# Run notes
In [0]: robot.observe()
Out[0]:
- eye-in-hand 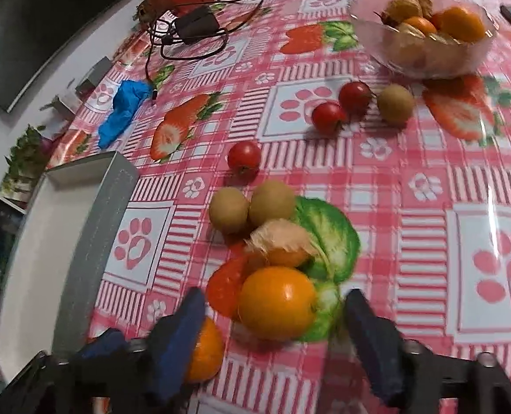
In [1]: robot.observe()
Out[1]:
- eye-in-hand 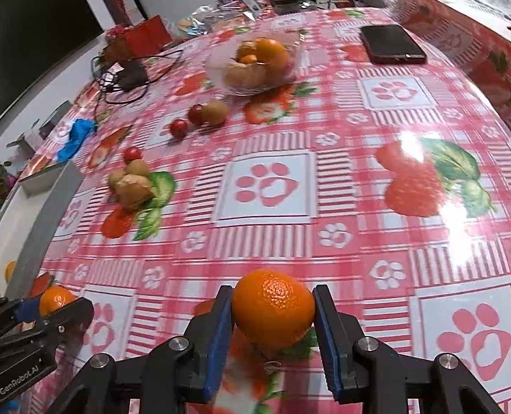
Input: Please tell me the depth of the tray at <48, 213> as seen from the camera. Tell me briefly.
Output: Roughly 0.262 m.
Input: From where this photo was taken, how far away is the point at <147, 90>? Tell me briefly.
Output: Maybe 0.447 m.
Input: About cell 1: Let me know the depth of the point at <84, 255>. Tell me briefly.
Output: The point at <84, 255> sits about 0.223 m away.
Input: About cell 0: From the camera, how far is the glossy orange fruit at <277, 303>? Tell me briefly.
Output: The depth is 0.104 m.
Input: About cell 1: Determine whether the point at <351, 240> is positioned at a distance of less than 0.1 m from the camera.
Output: No
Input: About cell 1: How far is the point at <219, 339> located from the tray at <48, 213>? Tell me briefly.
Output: It comes to 0.307 m.
